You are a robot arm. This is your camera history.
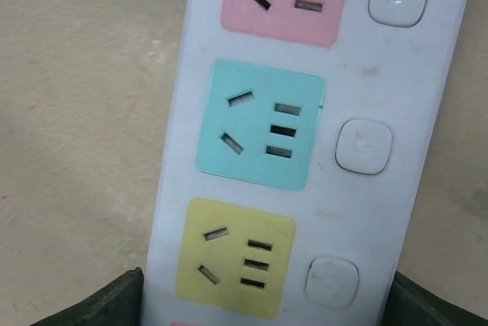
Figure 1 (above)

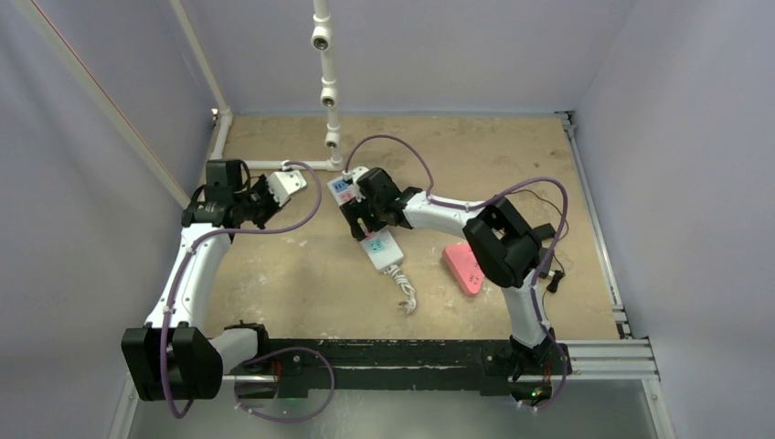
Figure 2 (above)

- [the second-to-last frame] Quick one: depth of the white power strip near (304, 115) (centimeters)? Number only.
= 11
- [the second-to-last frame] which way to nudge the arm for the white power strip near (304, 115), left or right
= right
